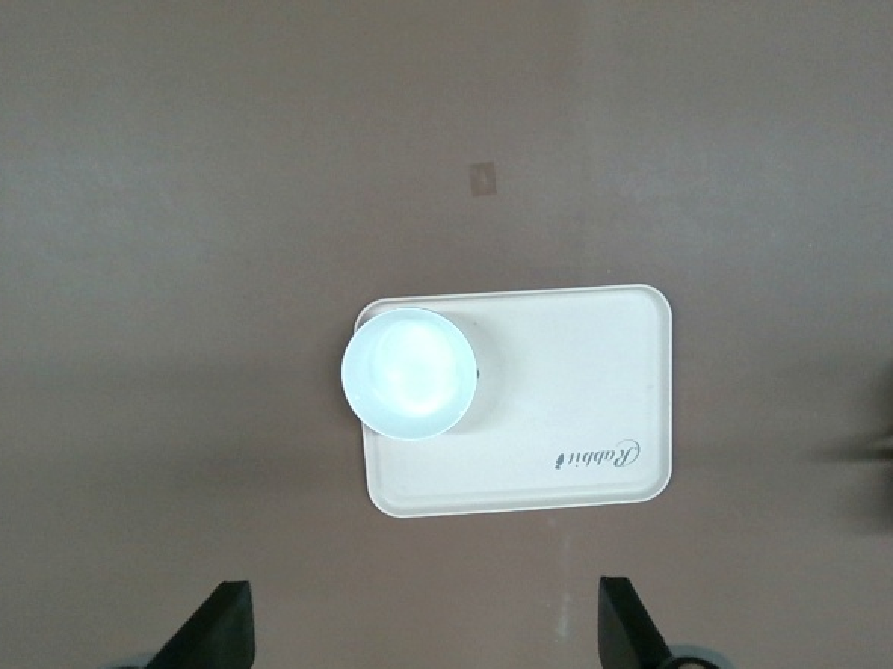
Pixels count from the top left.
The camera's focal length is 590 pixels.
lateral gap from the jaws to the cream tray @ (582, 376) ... right: 12 cm
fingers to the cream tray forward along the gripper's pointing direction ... 42 cm
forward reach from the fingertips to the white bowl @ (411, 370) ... 39 cm
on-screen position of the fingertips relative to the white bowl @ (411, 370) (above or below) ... below
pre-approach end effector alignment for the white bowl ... left: 4 cm, then up: 3 cm
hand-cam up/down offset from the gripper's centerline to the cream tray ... up: 2 cm
